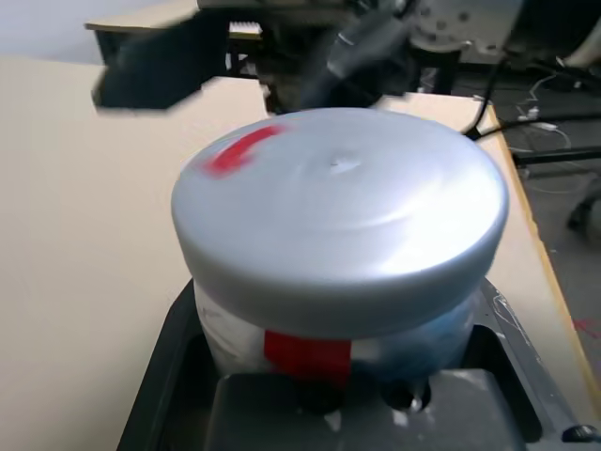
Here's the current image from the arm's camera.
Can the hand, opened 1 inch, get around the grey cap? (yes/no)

no

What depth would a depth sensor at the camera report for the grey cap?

2.3 inches

